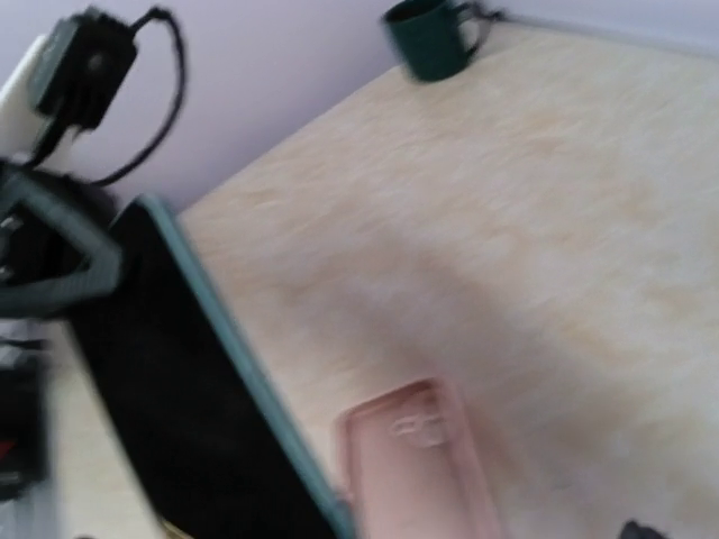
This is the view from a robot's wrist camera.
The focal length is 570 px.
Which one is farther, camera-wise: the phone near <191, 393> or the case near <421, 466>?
case

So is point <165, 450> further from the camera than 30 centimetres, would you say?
no

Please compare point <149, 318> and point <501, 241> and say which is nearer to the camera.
point <149, 318>

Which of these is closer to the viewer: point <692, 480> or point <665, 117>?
point <692, 480>

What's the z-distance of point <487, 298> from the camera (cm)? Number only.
38.4

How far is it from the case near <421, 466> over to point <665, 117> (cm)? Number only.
35.1

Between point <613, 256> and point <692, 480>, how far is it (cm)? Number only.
16.2

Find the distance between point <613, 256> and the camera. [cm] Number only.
36.0

